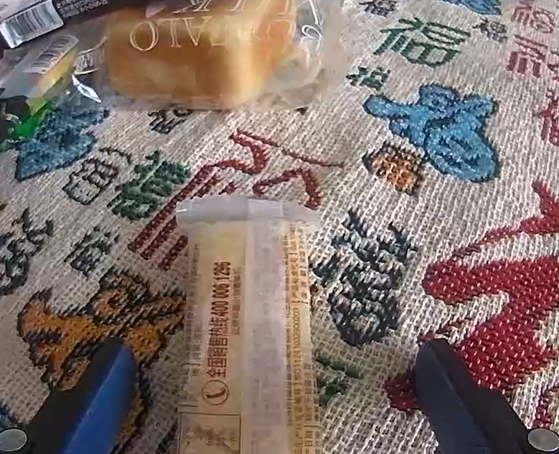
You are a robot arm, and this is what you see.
- further back: point (449, 224) or point (27, 1): point (27, 1)
- point (13, 157) depth estimate: 18.5 centimetres
- point (13, 157) to point (27, 1) straight line: 22.8 centimetres
